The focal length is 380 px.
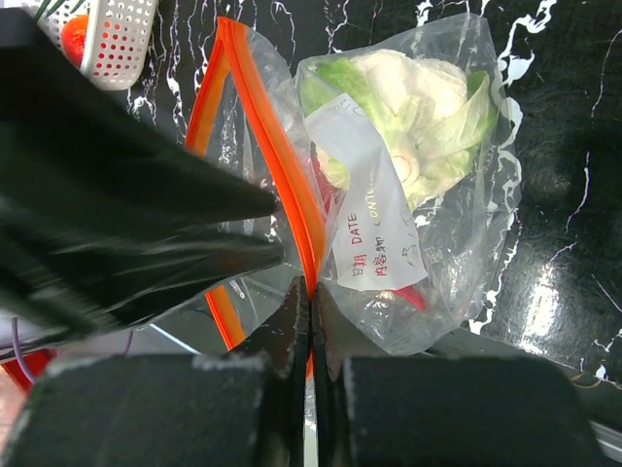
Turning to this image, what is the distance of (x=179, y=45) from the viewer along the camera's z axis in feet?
1.51

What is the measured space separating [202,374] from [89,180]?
9.9 centimetres

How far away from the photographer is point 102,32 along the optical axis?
0.41 metres

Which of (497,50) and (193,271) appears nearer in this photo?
(193,271)

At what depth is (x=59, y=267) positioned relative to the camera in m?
0.12

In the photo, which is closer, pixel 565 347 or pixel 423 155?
pixel 423 155

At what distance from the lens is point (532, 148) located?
266 millimetres

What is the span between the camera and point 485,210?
0.29m

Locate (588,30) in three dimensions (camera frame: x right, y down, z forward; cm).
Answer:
(17.4, -13.2, 24.0)

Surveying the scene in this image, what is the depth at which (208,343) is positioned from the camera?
1.632 feet

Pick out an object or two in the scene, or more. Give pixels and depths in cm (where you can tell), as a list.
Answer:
- smooth orange-red zip strip (263, 127): 12.5 cm
- zip-top bag (466, 224): 29.5 cm
- matt white paper label (374, 215)

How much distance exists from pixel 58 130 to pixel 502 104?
275 millimetres

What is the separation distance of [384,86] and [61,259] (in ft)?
0.63

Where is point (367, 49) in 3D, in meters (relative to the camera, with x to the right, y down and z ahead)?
(0.045, -0.161, 0.324)

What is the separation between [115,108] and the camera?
0.13 m

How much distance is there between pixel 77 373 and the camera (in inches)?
1.32

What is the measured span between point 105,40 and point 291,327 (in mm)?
465

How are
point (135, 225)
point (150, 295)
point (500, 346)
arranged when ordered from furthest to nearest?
point (500, 346) → point (150, 295) → point (135, 225)
